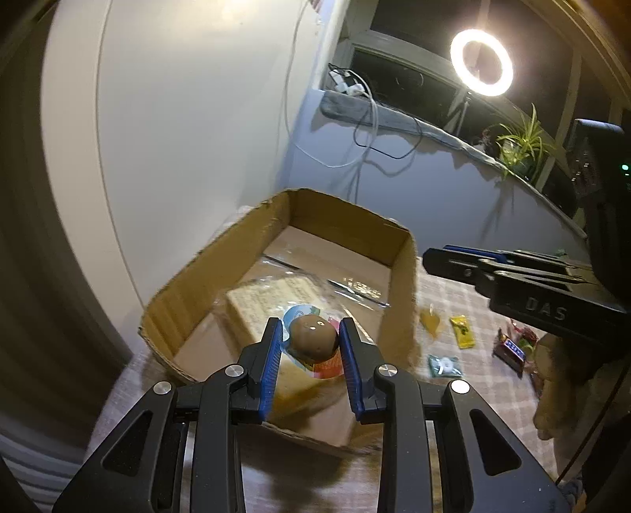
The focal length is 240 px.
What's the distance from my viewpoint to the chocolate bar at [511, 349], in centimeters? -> I'd estimate 22.3 cm.
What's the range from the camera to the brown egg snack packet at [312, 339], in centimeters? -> Estimated at 11.2 cm.
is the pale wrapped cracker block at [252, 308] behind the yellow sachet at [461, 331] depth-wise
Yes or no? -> no
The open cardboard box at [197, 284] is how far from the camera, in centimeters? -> 17.9 cm or so.
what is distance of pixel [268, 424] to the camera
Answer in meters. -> The depth is 0.098 m.
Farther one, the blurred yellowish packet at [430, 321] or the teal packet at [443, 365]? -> The blurred yellowish packet lies farther out.
